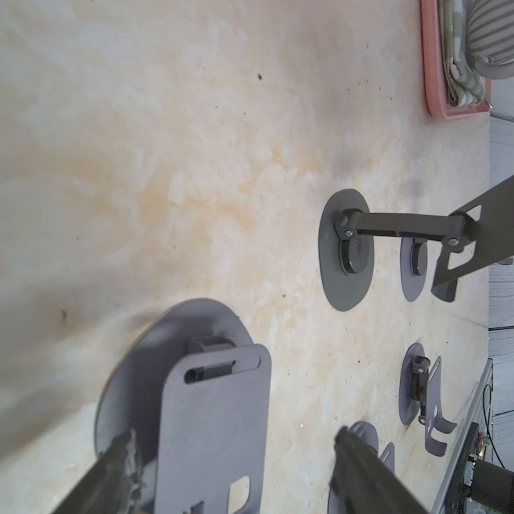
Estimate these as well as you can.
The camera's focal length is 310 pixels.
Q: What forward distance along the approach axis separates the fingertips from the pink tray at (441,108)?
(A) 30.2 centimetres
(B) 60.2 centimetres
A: A
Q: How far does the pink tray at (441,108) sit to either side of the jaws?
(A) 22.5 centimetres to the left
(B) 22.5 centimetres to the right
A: B
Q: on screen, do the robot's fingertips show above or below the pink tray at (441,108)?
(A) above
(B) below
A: B
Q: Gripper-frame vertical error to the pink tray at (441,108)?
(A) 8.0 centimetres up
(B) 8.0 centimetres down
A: A
